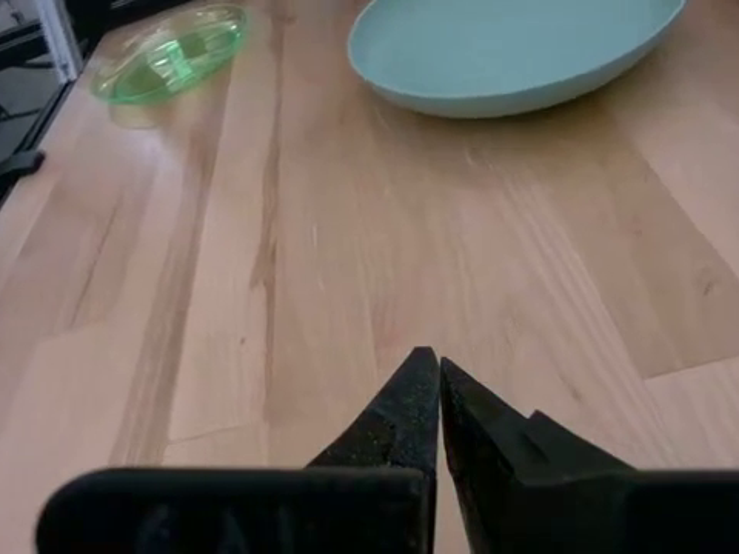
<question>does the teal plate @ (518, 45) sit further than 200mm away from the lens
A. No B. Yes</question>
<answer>B. Yes</answer>
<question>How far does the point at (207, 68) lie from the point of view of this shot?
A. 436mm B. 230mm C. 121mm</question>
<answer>A. 436mm</answer>
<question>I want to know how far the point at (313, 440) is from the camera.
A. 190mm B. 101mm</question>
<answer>A. 190mm</answer>
